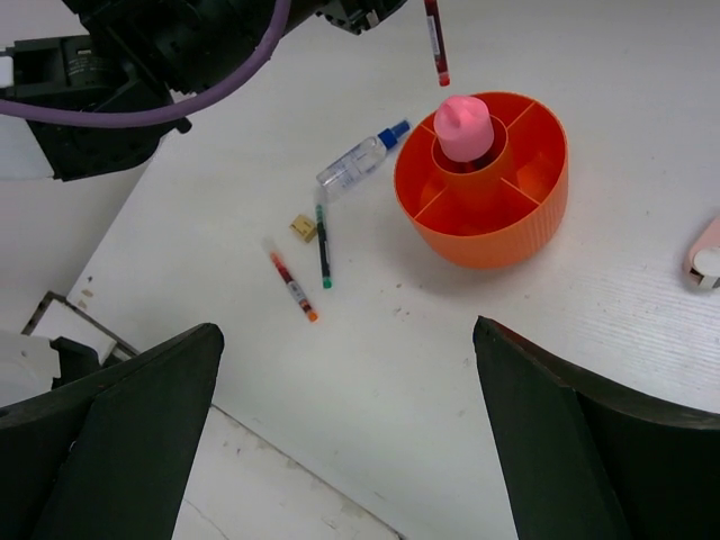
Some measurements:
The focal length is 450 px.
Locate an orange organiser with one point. column 495, row 236
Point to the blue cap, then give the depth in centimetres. column 387, row 138, 52.9 centimetres
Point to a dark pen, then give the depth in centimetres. column 323, row 241, 52.7 centimetres
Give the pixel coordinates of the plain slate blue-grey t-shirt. no plain slate blue-grey t-shirt in view
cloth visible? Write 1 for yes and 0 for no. 0
